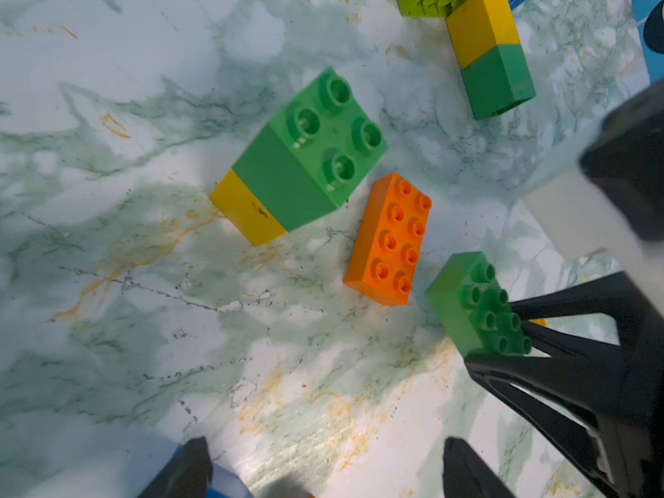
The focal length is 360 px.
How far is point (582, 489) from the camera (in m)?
0.285
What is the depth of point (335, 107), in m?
0.107
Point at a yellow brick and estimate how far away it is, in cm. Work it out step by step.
Pixel: (233, 198)
Endpoints: (220, 183), (270, 240)
Size in the image = √((270 − 220)² + (240 − 183)²) = 76 px
True size ≈ 3.0 cm
Depth = focal length × true size / size in the image = 360 × 3.0 / 76 = 14.2 cm
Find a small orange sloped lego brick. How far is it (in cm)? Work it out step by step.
Pixel: (385, 255)
Endpoints: (373, 298), (409, 183)
Size in the image = √((409 − 373)² + (298 − 183)²) = 121 px
True size ≈ 6.5 cm
Depth = focal length × true size / size in the image = 360 × 6.5 / 121 = 19.3 cm
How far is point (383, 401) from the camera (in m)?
0.201
